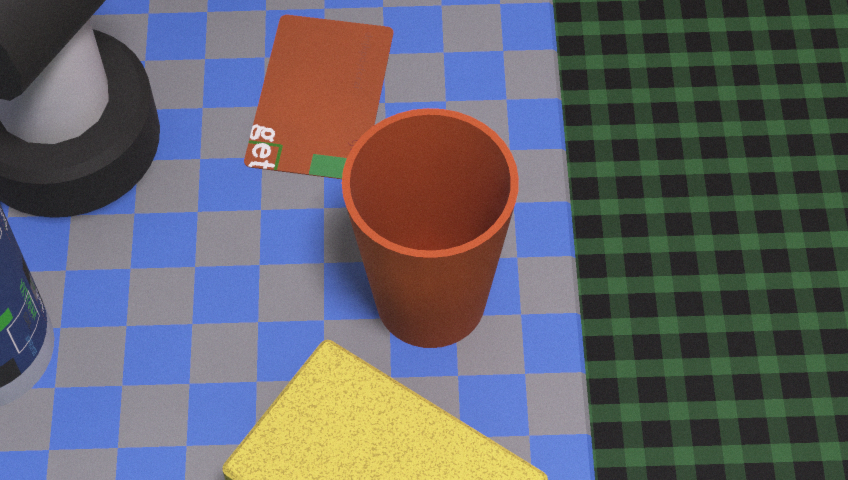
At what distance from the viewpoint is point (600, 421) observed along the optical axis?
135.8 cm

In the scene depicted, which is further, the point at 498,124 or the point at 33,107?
the point at 498,124

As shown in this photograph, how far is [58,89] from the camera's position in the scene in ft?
2.162

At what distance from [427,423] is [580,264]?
828 mm

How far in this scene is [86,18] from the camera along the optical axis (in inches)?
25.08

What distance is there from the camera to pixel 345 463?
0.611 meters

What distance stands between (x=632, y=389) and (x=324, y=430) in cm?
78.6

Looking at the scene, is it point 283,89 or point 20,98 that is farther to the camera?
point 283,89

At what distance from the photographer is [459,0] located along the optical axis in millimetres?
769

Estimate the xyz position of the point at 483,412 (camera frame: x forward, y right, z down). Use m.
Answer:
(0.662, 0.024, 0.070)

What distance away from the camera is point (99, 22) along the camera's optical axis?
764 mm

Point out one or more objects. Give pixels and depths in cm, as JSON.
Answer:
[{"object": "cup", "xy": [430, 206], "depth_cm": 66.9}]

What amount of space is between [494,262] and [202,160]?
164 mm

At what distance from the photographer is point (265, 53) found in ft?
2.475

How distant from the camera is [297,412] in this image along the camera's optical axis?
62.2cm

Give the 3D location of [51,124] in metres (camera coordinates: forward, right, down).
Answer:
(0.676, -0.154, -0.048)

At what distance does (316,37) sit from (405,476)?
9.44 inches
